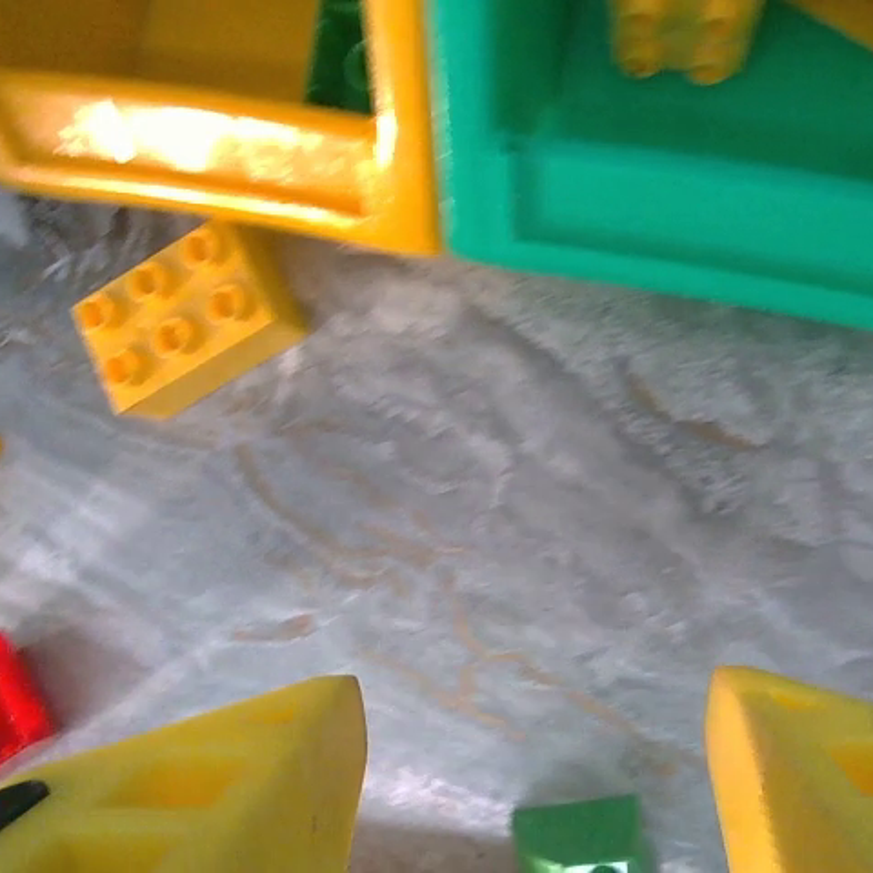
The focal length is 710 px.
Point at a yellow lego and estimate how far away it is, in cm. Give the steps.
Pixel: (182, 319)
Edges: (97, 371), (276, 267)
Span in pixels = sqrt((276 - 97)**2 + (371 - 267)**2) = 207 px
True span ~ 5.2 cm
Distance = focal length * true span / span in pixels = 710 * 5.2 / 207 = 17.8 cm
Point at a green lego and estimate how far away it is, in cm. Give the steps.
Pixel: (579, 839)
Edges: (513, 832), (644, 832)
Span in pixels = 644 - 513 = 131 px
True span ~ 3.1 cm
Distance = focal length * true span / span in pixels = 710 * 3.1 / 131 = 16.8 cm
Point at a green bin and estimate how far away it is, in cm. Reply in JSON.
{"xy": [762, 182], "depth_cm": 12.7}
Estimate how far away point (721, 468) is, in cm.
17.1
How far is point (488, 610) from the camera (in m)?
0.178
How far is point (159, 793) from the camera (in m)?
0.071
